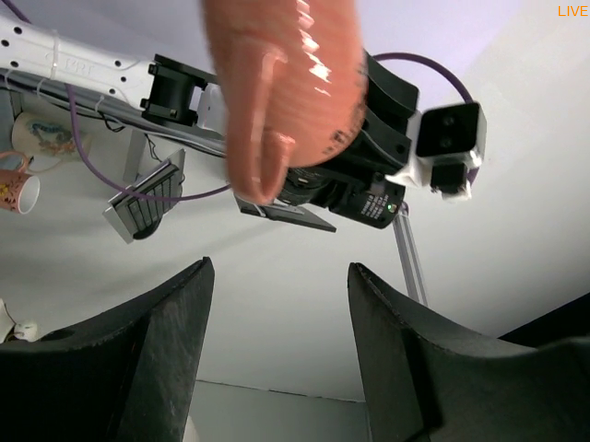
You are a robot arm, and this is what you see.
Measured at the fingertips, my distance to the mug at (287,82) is 3 inches.
